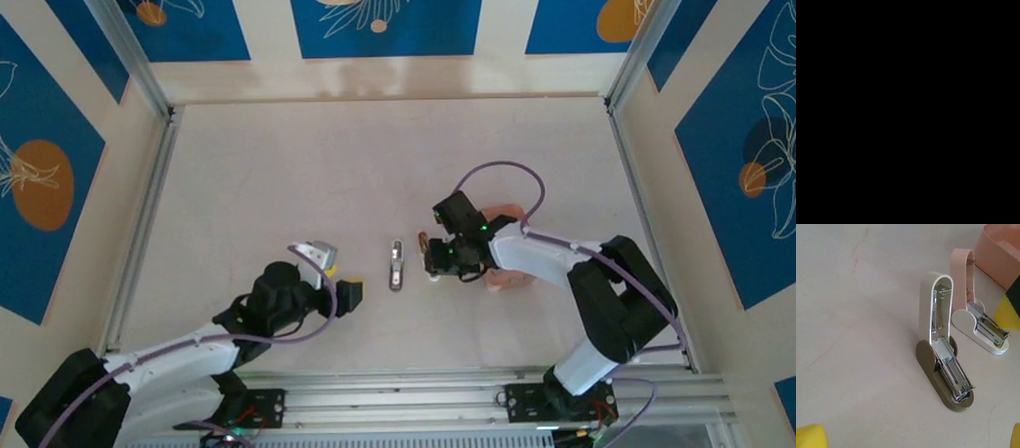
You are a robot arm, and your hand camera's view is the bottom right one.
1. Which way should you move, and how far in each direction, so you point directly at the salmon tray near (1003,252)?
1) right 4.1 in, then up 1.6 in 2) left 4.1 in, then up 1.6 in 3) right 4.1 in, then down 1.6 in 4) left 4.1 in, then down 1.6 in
1
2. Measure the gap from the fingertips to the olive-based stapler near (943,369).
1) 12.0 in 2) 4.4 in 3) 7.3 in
2
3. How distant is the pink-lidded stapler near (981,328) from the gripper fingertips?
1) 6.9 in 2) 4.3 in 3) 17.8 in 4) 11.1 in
1
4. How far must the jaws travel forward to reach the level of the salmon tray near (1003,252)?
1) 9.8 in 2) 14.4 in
1
